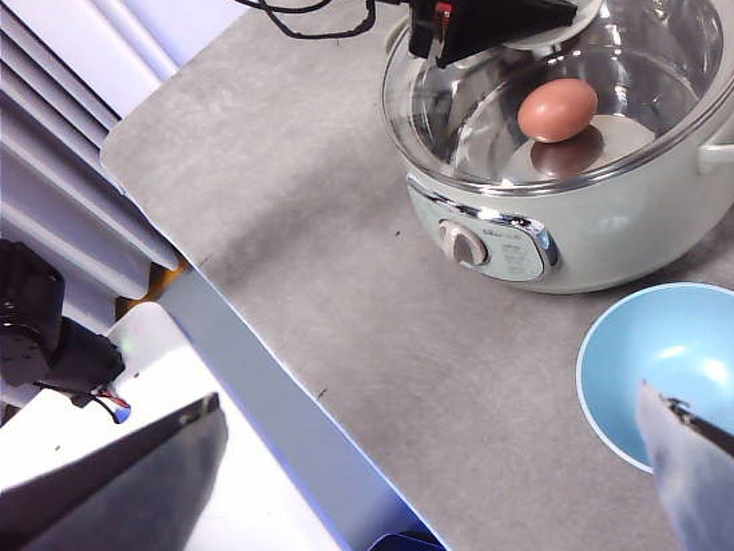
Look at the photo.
**Question:** Is the pixel column number of the lid at (x=661, y=54) lower than that of the image's centre column?
**Answer:** no

**Question:** Would the left arm have the shorter reach to the egg at (x=559, y=107), if arms stood at the photo's left and right edges?
**Answer:** no

**Question:** As the wrist camera sees it, which direction, left or right, brings the gripper toward contact with the egg at (x=559, y=107)?
**Answer:** right

